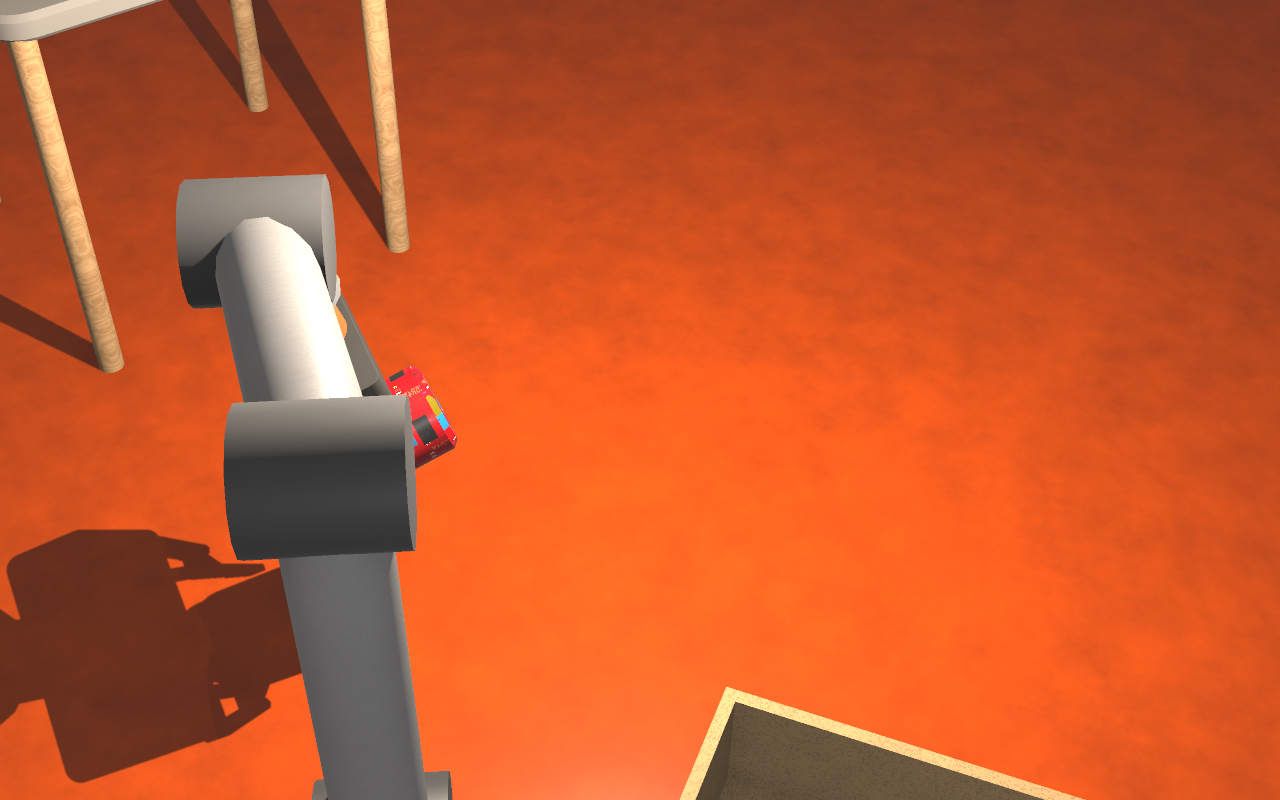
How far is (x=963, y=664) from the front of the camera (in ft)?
5.198

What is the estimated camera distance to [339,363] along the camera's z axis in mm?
1043

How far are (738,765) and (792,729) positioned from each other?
90mm

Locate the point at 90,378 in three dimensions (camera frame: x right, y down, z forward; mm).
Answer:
(-626, -24, 1852)

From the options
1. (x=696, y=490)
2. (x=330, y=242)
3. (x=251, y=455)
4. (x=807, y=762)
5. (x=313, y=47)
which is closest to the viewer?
(x=251, y=455)

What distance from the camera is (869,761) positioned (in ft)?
4.558

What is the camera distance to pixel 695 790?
1337 millimetres

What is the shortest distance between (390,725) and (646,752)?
1.430 feet

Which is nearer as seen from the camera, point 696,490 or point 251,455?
point 251,455

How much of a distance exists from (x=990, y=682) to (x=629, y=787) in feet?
1.209

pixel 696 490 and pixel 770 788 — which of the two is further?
pixel 696 490

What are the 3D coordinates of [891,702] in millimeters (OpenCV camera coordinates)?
(240, 288, 1550)

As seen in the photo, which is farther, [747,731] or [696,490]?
[696,490]

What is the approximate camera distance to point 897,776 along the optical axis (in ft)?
4.557

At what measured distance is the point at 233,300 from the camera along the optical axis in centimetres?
111.5

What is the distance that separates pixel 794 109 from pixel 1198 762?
1110mm

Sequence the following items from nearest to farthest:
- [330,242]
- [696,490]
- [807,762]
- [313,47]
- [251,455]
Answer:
[251,455] < [330,242] < [807,762] < [696,490] < [313,47]

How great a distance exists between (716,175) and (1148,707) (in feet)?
3.052

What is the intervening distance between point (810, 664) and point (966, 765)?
0.251m

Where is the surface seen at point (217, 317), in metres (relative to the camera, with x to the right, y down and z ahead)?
(-0.502, -0.098, 1.933)

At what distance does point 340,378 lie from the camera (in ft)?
3.358

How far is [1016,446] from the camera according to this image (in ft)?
5.914

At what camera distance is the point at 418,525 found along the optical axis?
170.1 cm
